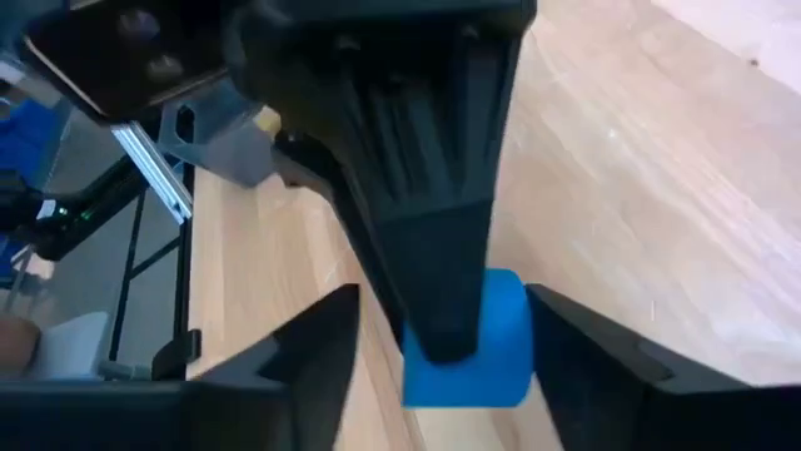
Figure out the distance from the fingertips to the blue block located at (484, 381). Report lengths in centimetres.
I estimate 2.4 centimetres.
